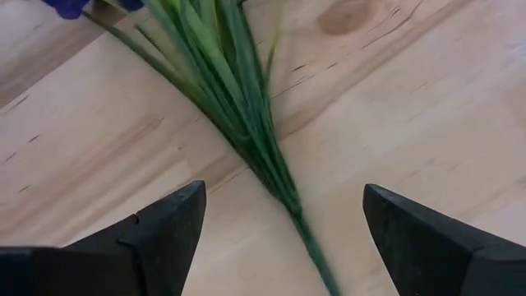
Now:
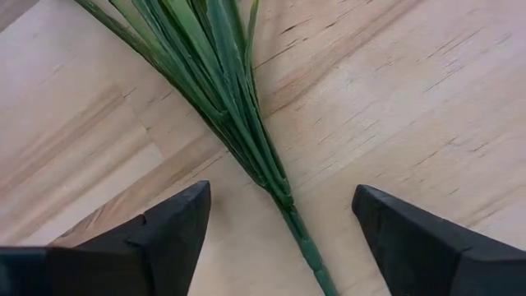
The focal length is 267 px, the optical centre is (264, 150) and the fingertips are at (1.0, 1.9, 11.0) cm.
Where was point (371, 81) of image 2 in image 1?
[368, 111]
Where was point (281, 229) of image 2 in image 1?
[291, 234]
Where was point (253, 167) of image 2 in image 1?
[269, 182]
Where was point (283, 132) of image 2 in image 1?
[295, 152]
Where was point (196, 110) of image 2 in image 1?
[222, 134]
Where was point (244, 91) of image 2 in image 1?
[263, 120]
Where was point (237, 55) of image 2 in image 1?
[258, 90]
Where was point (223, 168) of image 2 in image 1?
[243, 182]
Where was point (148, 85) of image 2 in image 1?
[181, 113]
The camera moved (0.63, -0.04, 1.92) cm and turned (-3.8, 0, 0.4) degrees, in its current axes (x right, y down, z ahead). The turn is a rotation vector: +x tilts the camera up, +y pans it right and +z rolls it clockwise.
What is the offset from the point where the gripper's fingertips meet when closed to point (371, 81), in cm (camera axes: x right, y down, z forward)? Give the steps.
Same point in image 1: (368, 111)
Lens distortion: small
Corrected for the turn = (368, 111) rotated by (3.8, 0, -0.4) degrees = (369, 92)
Shift in y = 92 − 81 = 11 px
Pixels from centre = 92 − 150 = -58 px
Depth = (focal length × move down − pixels from centre × move ahead) / shift = (267 × (-0.04) − (-58) × 1.92) / 11 = (-10.68 − (-111.36)) / 11 = 100.68 / 11 = 9.2 cm
Right of the camera = (x − centre x) × depth / focal length = (371 − 264) × 9.2 / 267 = 3.7 cm
Down from the camera = (y − centre y) × depth / focal length = (81 − 150) × 9.2 / 267 = -2.4 cm
From the fingertips = (right, down, depth) − fingertips = (3.7, -2.4, 9.2) − (1.0, 1.9, 11.0) = (2.7, -4.3, -1.8) cm
Between the fingers? no
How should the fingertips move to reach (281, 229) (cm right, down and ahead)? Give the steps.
Same point in image 1: (291, 234)
Lens distortion: small
Corrected for the turn = (291, 234) rotated by (3.8, 0, -0.4) degrees = (291, 215)
Shift in y = 215 − 229 = -14 px
Pixels from centre = 215 − 150 = 65 px
Depth = (focal length × move down − pixels from centre × move ahead) / shift = (267 × (-0.04) − 65 × 1.92) / (-14) = (-10.68 − 124.8) / (-14) = -135.48 / (-14) = 9.7 cm
Right of the camera = (x − centre x) × depth / focal length = (281 − 264) × 9.7 / 267 = 0.6 cm
Down from the camera = (y − centre y) × depth / focal length = (229 − 150) × 9.7 / 267 = 2.9 cm
From the fingertips = (right, down, depth) − fingertips = (0.6, 2.9, 9.7) − (1.0, 1.9, 11.0) = (-0.4, 1.0, -1.3) cm
Between the fingers? yes
